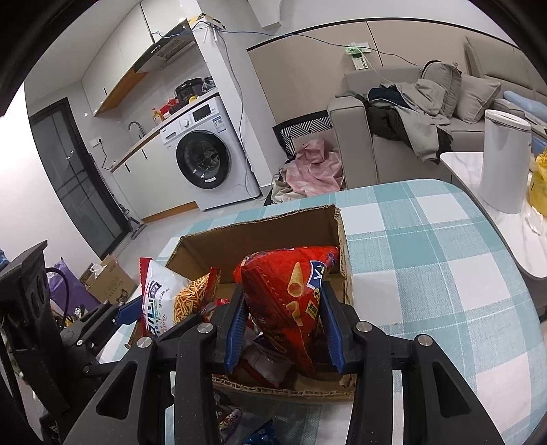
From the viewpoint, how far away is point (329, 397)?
0.233 ft

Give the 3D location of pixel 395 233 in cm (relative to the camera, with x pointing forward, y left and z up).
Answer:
(25.8, -15.4, 0.4)

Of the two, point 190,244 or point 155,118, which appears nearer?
point 190,244

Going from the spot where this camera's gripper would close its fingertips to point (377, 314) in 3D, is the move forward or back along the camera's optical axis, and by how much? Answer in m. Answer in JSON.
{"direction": "forward", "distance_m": 0.056}

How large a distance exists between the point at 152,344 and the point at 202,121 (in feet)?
5.294

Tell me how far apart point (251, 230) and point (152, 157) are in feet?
6.626

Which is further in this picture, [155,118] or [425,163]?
[155,118]

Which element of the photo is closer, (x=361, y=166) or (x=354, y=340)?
(x=354, y=340)

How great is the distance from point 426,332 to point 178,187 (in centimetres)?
212.9

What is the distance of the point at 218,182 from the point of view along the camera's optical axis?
1626 mm

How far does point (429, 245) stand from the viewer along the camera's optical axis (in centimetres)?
22.0

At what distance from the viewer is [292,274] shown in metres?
0.100

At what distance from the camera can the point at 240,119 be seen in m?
1.395

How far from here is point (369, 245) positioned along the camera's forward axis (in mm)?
260

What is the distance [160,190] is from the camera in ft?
6.279

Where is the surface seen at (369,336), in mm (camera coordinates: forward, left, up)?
(69, -33, -38)

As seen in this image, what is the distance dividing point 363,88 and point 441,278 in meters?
2.039

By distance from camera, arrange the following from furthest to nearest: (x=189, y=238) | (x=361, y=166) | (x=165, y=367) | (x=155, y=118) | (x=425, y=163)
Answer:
(x=155, y=118), (x=361, y=166), (x=425, y=163), (x=189, y=238), (x=165, y=367)

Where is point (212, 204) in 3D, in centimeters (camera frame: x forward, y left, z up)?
(190.6, 66.4, 30.8)

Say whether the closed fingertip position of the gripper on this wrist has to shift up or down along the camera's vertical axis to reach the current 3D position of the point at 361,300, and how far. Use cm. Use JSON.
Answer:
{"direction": "down", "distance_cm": 3.1}

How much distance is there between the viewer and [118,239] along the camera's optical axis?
2.030 meters

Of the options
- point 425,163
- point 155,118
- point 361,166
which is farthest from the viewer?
point 155,118

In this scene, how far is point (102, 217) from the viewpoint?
71.63 inches

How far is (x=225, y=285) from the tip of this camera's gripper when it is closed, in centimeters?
16.8

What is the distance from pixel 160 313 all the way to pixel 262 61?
236.7 centimetres

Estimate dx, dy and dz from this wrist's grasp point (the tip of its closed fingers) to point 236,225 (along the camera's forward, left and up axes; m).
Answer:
(0.080, 0.048, 0.048)

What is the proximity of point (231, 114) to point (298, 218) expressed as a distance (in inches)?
60.75
